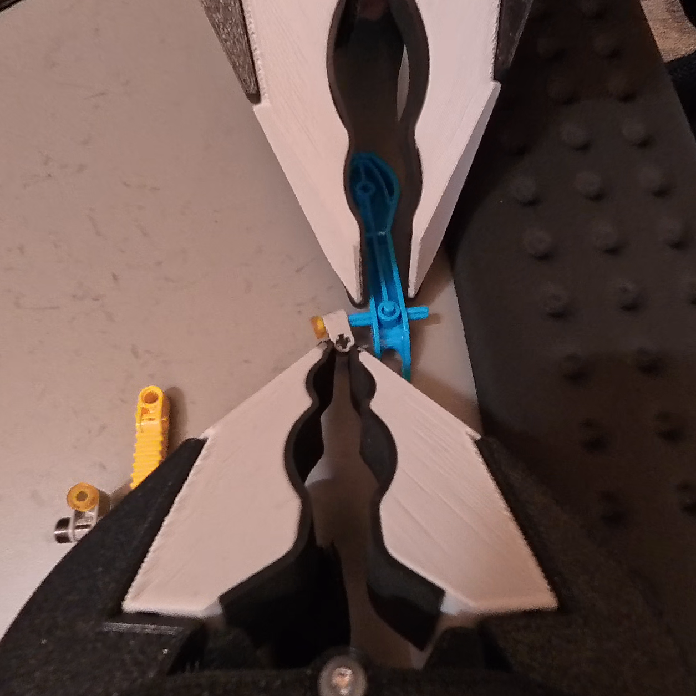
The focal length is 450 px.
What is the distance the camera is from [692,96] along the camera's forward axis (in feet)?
0.79

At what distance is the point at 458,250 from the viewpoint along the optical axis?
167 mm

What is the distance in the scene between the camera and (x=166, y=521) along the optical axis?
0.07 m

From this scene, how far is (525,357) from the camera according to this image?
0.469 ft

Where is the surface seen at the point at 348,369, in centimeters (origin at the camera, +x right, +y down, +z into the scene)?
(0.0, 0.7, 13.5)

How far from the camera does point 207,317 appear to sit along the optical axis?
0.547 ft

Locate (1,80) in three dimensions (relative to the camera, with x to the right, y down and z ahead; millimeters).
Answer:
(-149, -113, 206)

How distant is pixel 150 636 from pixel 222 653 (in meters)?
0.01

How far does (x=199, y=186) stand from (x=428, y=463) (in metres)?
0.15

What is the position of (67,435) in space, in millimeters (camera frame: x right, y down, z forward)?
(-95, 31, 150)

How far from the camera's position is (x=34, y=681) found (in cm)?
5.1

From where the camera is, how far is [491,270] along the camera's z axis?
0.512 ft

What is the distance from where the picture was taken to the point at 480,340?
15.3cm

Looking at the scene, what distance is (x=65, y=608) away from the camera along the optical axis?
59 millimetres
